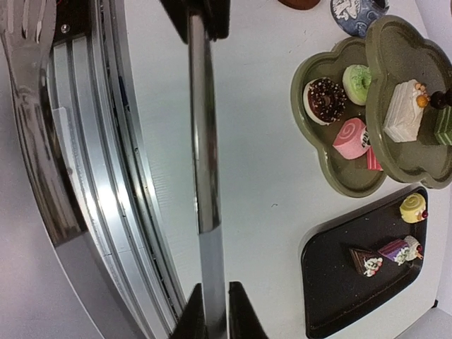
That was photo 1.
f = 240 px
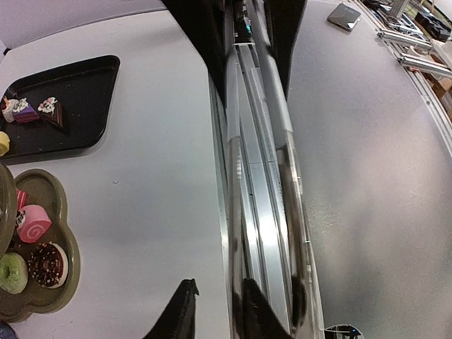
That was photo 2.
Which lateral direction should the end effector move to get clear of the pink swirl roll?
Right
